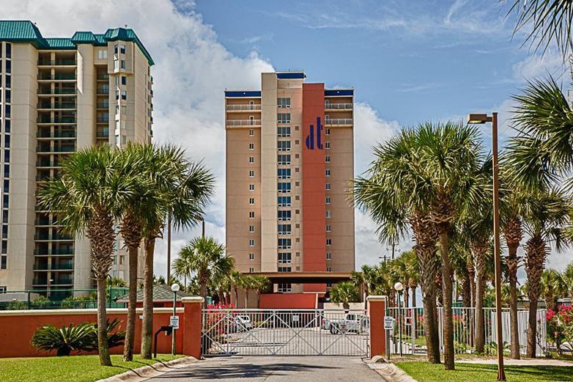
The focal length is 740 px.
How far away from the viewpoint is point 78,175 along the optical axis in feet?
73.1

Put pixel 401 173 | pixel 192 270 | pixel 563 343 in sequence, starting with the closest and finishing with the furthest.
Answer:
pixel 401 173
pixel 563 343
pixel 192 270

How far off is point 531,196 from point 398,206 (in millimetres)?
5819

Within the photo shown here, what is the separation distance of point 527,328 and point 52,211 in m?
19.9

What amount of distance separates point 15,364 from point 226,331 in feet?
44.7

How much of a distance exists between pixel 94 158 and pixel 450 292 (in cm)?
1175

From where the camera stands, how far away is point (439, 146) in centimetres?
2193

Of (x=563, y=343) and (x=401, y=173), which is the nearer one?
(x=401, y=173)

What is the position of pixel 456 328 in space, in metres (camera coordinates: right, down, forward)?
(7.95, 6.39, 34.54)

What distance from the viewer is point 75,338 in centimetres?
2812

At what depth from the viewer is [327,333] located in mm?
39957

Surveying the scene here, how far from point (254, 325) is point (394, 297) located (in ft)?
94.5

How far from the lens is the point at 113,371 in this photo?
20.3m

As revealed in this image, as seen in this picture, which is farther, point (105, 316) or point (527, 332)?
point (527, 332)

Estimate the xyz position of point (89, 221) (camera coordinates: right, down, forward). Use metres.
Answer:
(-6.17, 0.94, 23.17)

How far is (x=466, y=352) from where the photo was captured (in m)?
31.6

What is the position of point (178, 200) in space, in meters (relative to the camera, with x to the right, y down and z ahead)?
(-3.99, 0.35, 27.40)

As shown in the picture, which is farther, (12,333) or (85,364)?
(12,333)

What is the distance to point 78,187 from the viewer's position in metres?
22.2

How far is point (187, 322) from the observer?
3019 centimetres

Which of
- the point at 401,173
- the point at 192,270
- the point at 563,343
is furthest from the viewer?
the point at 192,270

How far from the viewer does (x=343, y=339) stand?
38.1 meters

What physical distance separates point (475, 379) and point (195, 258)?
115ft
